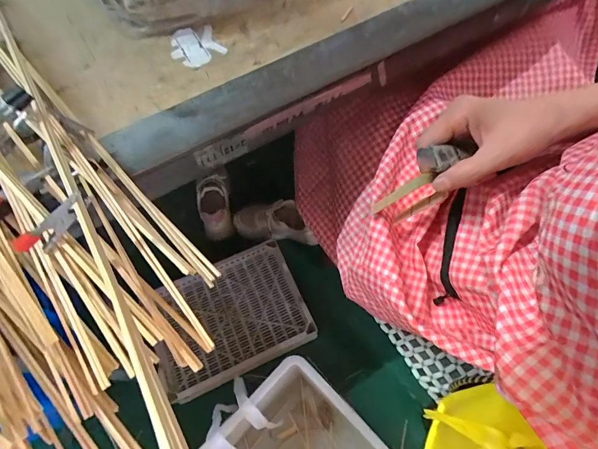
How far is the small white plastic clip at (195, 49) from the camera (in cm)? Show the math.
Opposite edges: (171, 51), (228, 51)
Actual size ≈ 5.9 cm
Size in the image = 228 − 171 = 57 px
Focal length ≈ 350 px
Depth = focal length × actual size / size in the image = 350 × 5.9 / 57 = 36.2 cm
